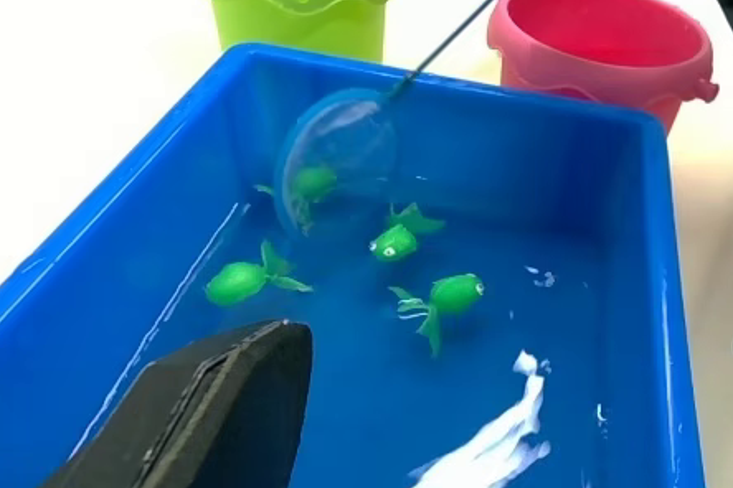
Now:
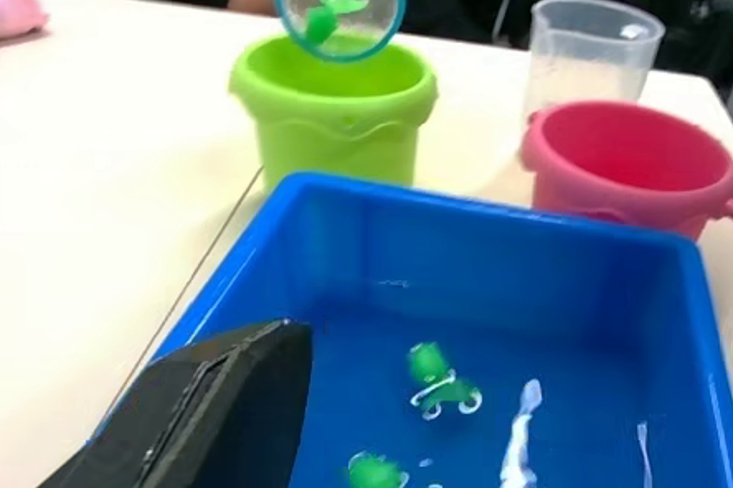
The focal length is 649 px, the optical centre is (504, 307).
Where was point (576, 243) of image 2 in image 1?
[538, 120]
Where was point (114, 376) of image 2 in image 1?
hidden
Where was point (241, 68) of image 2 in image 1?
out of view
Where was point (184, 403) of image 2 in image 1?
on the gripper
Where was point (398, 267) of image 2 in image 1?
[354, 148]
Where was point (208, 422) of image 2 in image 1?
on the gripper
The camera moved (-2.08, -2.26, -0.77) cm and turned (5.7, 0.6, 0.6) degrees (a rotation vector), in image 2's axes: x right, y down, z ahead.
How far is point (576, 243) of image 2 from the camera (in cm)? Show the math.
Same point in image 1: (538, 120)
Lens distortion: small
Without the rotation = (538, 120) rotated by (-5.7, -0.6, -0.6) degrees = (529, 188)
Shift in y = 188 - 243 = -55 px
Pixels from centre = 188 - 307 = -119 px
Depth = (focal length * move down - pixels from centre * move ahead) / shift = (649 * (-2.26) - (-119) * (-0.77)) / (-55) = (-1466.74 - 91.63) / (-55) = -1558.37 / (-55) = 28.3 cm
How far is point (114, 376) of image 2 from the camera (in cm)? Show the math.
Same point in image 1: hidden, so can't triangulate
Depth by eye ~ 28.3 cm
